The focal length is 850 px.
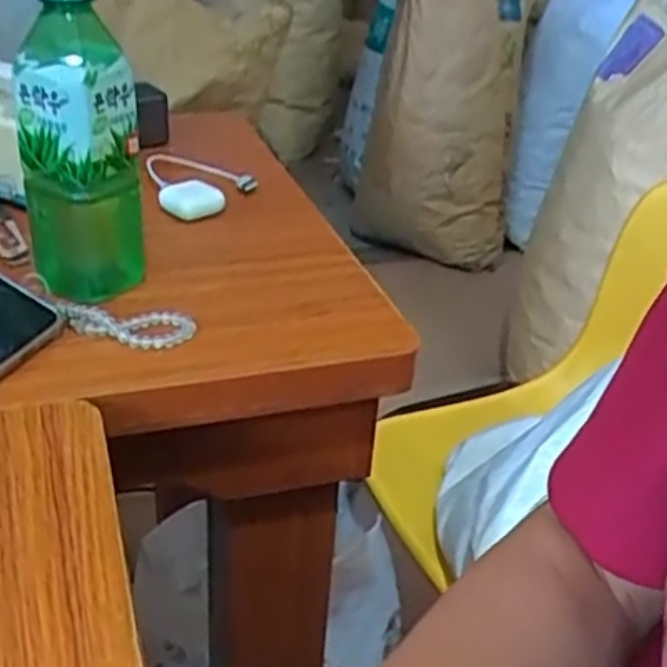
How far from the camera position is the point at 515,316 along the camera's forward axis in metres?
1.42

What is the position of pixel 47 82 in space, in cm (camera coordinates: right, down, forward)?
(-16.0, -14.1, 47.7)

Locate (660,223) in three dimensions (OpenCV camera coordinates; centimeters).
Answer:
(33.8, -11.4, 88.3)

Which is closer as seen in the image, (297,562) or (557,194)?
(297,562)

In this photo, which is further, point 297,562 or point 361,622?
point 361,622

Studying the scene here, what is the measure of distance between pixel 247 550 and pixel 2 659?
29.7 cm

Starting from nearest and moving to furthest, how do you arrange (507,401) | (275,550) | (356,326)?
1. (356,326)
2. (275,550)
3. (507,401)

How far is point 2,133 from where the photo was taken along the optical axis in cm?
64.2

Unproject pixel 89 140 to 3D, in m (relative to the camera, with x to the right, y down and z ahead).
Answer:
(-0.141, -0.112, 0.492)

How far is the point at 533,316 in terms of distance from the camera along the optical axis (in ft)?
4.26

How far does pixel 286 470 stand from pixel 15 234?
0.26 metres

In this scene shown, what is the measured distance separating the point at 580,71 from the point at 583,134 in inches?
25.80

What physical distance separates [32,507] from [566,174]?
1.02 m

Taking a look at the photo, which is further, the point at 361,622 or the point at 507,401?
the point at 507,401

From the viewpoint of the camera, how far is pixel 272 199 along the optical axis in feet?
2.29

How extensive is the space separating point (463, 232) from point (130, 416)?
1.40m

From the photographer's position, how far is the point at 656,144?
3.750ft

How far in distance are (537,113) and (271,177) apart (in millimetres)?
1225

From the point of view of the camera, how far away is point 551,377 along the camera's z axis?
38.04 inches

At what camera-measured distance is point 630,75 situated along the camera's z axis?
1.19 meters

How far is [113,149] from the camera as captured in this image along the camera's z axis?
509mm

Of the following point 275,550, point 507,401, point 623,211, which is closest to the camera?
point 275,550

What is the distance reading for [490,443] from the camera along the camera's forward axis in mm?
821
